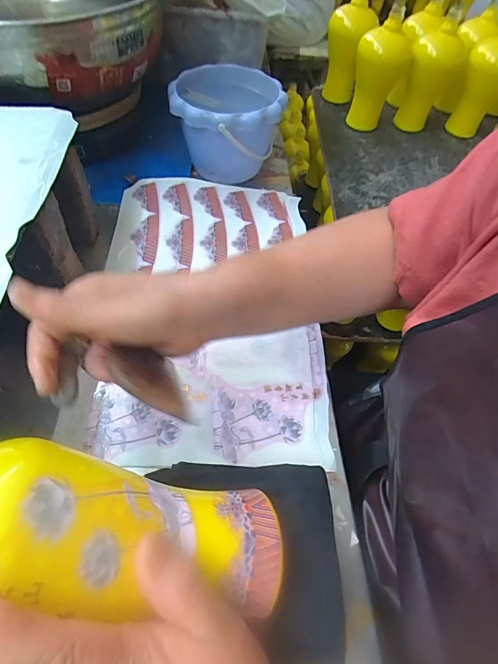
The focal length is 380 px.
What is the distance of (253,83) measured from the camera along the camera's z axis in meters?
0.552

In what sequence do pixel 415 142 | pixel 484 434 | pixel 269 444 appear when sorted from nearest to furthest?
pixel 484 434
pixel 269 444
pixel 415 142

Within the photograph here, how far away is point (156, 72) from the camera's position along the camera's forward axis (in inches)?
26.66

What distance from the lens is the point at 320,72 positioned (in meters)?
2.110

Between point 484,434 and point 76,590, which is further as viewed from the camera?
point 484,434

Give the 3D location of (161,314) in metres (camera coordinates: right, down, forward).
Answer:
(-0.055, -0.011, 0.242)

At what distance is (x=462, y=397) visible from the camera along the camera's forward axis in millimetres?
216

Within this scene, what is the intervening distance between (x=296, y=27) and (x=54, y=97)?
1.604 m

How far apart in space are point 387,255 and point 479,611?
24.2 cm

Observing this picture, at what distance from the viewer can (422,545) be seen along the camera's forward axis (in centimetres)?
22.4

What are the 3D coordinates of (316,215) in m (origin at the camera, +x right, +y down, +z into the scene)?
(0.191, -0.329, 1.084)

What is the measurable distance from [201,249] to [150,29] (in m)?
0.260

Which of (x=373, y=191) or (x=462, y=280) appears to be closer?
(x=462, y=280)

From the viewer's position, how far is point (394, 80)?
79.3 cm

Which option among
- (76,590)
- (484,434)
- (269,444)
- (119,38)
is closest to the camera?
(76,590)

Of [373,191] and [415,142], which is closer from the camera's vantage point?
[373,191]

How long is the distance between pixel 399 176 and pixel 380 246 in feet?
1.844

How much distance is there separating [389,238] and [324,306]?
7.6cm

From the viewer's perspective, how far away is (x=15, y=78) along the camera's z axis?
413mm

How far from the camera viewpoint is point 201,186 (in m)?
0.545

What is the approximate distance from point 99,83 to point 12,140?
0.449 feet

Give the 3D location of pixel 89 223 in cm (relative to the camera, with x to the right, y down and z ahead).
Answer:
(-19.3, -13.1, 46.6)

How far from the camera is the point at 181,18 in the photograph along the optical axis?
0.609 metres
